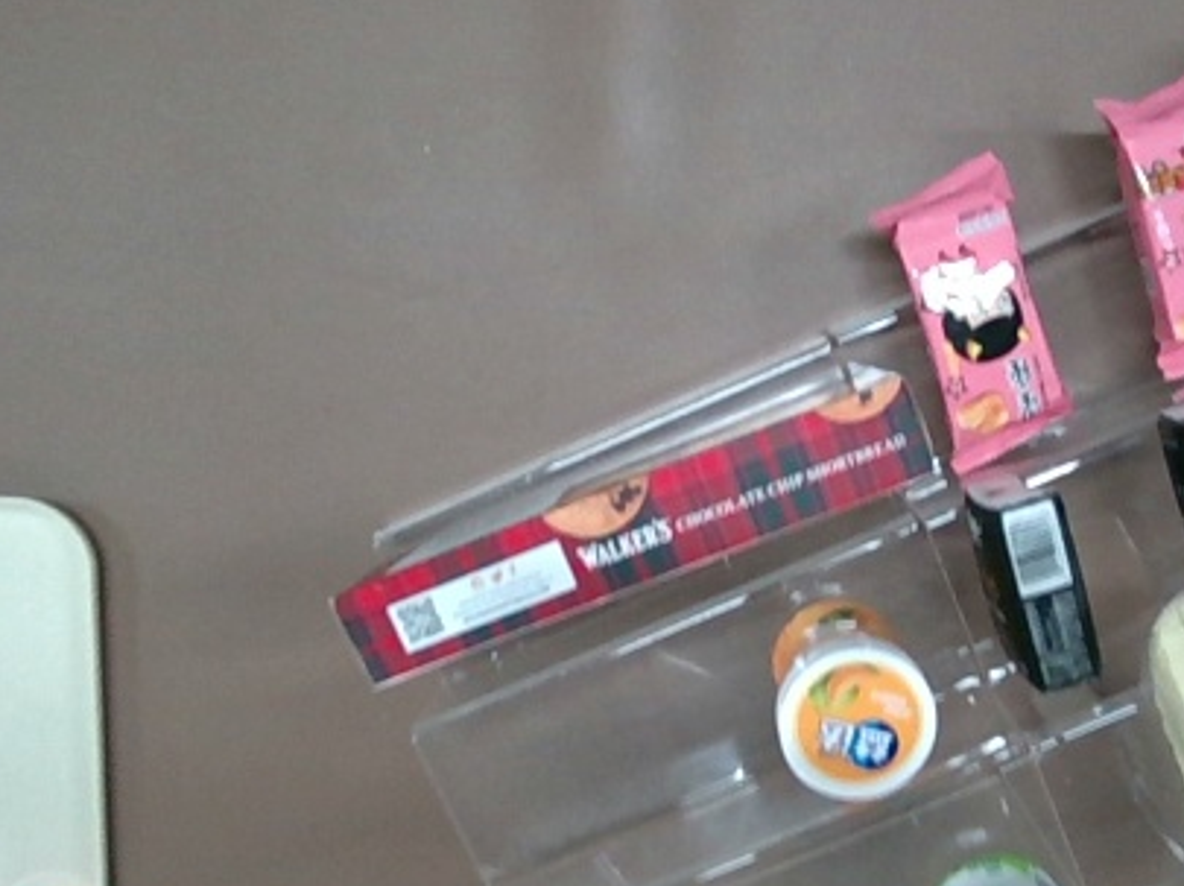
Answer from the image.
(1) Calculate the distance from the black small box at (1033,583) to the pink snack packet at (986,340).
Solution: A string stretched from the black small box at (1033,583) to the pink snack packet at (986,340) would measure 11.8 cm.
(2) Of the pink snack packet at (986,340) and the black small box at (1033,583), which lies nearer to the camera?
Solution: Between the pink snack packet at (986,340) and the black small box at (1033,583), the one that comes first in depth is the black small box.
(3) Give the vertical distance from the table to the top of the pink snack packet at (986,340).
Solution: The top of the pink snack packet at (986,340) is 6.7 cm above the table.
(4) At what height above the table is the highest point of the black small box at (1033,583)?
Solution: The top of the black small box at (1033,583) is 14.4 cm above the table.
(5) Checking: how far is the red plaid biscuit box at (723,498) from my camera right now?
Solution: In this image, the depth of the red plaid biscuit box at (723,498) is roughly 43.6 cm.
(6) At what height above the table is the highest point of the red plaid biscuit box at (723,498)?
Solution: Measured up from the table, the highest point of the red plaid biscuit box at (723,498) is at 11.3 cm.
